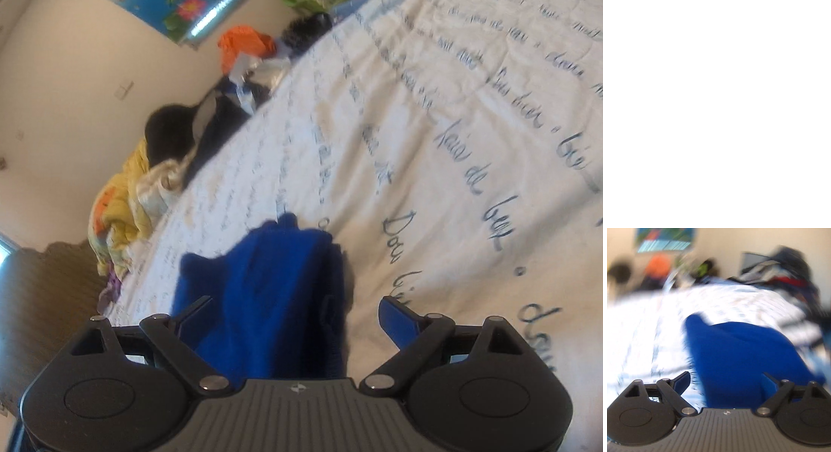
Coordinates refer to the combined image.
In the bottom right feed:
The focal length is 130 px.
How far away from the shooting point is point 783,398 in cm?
6.8

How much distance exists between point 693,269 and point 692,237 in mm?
756

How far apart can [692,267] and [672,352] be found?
238.4 cm

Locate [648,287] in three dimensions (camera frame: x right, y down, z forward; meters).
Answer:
(-0.403, -0.300, 0.611)

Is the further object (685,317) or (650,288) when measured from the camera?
(650,288)

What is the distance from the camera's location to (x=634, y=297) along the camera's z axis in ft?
1.696

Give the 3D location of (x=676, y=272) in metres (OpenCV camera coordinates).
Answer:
(-0.274, -0.434, 0.713)

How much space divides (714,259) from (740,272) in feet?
2.762

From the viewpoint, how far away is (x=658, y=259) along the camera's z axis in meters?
1.164

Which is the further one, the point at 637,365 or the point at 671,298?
the point at 671,298

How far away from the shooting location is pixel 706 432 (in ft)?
0.146

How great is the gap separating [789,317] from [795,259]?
4.783ft

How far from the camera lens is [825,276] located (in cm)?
125.9

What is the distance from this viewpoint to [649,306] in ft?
1.421

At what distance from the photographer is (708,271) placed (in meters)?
2.365

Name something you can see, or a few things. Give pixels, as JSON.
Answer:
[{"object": "small blue garment", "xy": [736, 352]}]

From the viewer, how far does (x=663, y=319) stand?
35.7 cm

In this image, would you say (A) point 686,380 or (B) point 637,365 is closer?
(A) point 686,380
